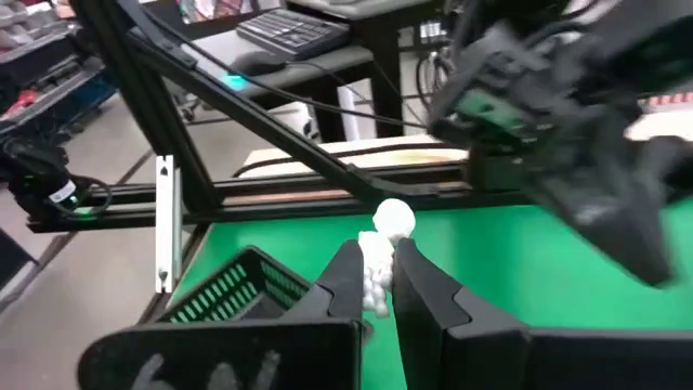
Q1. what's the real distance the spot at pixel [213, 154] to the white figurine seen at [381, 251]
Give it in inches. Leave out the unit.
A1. 87.2

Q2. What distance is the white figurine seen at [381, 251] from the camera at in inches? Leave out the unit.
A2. 4.2

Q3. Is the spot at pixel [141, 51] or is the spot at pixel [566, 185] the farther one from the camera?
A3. spot at pixel [141, 51]

